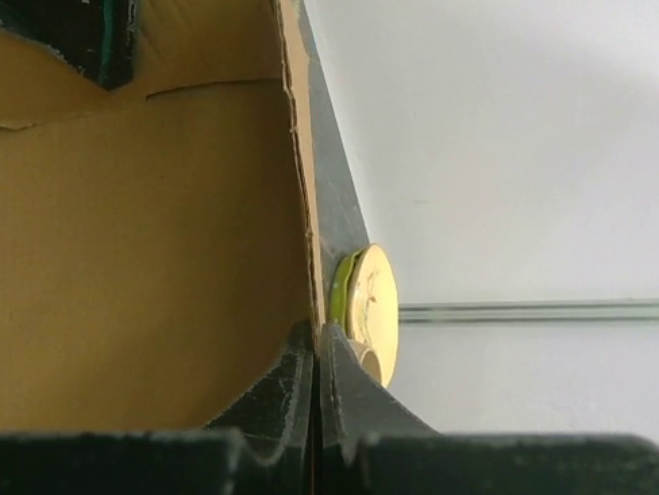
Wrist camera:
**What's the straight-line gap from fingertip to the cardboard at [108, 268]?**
94 millimeters

